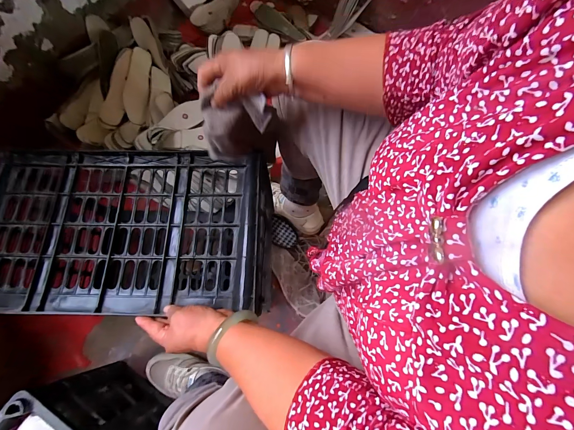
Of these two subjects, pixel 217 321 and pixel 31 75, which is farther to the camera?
pixel 31 75

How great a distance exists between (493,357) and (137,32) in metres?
1.086

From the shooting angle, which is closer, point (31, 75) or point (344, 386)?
point (344, 386)

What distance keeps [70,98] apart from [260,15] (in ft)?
2.275

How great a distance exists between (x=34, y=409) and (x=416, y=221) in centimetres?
59.4

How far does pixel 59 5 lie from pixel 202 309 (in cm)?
94.2

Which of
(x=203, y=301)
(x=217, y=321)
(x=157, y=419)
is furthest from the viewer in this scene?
(x=157, y=419)

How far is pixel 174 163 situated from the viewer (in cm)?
48.1

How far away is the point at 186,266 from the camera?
0.428 meters

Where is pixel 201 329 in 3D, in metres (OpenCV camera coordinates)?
(-0.104, 0.140, 0.337)

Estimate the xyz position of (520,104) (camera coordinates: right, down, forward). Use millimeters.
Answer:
(141, -67, 166)

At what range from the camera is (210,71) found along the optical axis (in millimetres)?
377

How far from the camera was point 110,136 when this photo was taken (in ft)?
2.480

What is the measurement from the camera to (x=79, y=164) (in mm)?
479

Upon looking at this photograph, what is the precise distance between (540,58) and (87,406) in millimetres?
732

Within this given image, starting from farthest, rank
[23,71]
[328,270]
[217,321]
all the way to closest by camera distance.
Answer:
[23,71], [217,321], [328,270]

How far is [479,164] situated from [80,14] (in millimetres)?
1110

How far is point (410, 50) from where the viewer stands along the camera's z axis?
1.006 feet

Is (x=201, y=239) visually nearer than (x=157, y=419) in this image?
Yes

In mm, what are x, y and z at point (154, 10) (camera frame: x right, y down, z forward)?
(-487, -752, 1017)

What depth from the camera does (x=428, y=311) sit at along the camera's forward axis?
0.554 ft

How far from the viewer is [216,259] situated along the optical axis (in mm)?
432

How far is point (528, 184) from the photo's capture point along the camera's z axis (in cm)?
15.0
